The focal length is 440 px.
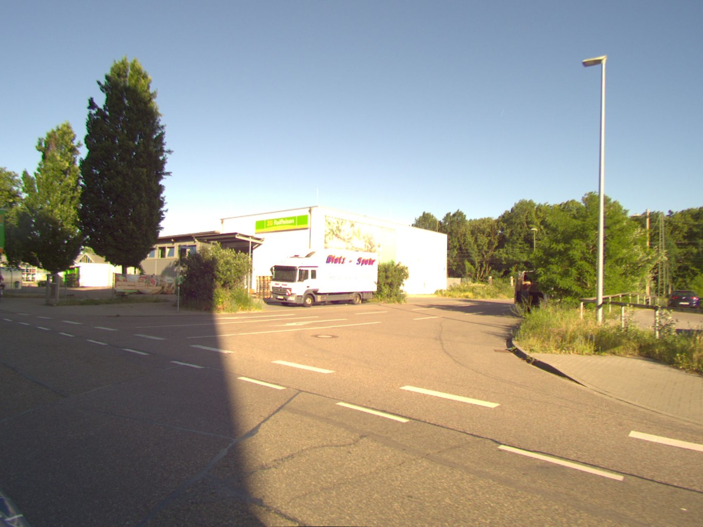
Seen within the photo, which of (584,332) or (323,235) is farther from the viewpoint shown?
(323,235)

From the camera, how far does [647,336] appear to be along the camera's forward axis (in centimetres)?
1085

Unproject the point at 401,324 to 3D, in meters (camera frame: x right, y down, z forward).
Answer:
(2.21, 2.66, 19.87)

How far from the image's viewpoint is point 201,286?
895 inches

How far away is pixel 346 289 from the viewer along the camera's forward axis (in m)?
29.2

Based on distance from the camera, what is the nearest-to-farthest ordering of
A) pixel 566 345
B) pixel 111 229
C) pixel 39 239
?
pixel 566 345 < pixel 111 229 < pixel 39 239

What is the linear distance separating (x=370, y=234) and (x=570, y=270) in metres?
26.2

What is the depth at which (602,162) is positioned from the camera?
14.2m

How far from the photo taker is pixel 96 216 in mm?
24325

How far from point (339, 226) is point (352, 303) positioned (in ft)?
42.0

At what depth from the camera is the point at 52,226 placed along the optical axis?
3267cm

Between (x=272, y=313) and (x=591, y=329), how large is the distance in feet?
54.2

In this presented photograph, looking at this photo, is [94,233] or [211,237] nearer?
[94,233]

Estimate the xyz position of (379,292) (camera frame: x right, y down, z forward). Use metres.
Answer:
(2.13, 2.21, 34.43)

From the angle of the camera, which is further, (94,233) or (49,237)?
(49,237)

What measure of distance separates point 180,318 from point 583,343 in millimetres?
16949

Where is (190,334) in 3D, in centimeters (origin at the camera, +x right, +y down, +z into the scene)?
(-513, 220, 1367)

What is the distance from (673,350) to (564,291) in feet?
44.9

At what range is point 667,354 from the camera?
9.56 m

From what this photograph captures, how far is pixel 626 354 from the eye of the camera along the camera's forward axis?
32.9 ft

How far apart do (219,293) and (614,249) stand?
19.3 metres

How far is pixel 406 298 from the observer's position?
34.6 meters

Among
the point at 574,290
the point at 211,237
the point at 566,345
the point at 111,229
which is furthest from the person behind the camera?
the point at 211,237
